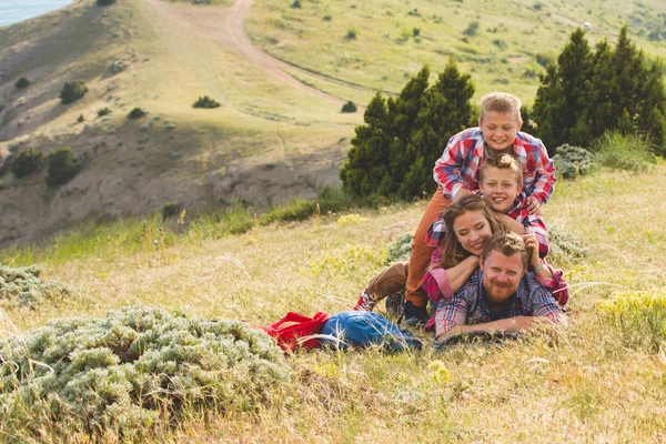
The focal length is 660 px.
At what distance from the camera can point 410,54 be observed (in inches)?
2840

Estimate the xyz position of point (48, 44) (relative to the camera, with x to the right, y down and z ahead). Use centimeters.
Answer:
(-3261, -2028, 7569)

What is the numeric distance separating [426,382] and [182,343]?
150 centimetres

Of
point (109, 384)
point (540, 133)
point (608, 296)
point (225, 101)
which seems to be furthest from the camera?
point (225, 101)

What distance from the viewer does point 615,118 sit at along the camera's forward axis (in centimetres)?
1570

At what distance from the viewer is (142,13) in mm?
79625

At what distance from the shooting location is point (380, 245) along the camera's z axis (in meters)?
9.59

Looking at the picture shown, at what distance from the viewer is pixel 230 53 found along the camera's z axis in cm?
7206

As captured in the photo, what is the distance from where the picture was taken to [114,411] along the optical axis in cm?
346

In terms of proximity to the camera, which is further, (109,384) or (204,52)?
(204,52)

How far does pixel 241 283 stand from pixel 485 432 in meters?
5.29

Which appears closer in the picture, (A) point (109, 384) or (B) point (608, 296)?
(A) point (109, 384)

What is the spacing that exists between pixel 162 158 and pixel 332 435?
151 ft

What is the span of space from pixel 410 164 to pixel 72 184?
39336 mm

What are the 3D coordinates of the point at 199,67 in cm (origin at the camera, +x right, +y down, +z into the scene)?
(-1350, -1562, 6669)

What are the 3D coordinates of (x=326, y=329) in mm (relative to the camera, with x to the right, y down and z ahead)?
(-45, 793, 4891)

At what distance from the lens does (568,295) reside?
509 cm

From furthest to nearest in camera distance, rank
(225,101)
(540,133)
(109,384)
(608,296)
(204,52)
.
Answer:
(204,52) > (225,101) > (540,133) > (608,296) > (109,384)

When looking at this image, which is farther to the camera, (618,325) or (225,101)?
(225,101)

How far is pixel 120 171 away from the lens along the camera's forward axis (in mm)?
47781

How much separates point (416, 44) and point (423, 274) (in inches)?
2914

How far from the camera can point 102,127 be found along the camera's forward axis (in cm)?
5331

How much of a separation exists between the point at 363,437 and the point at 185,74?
64.6 meters
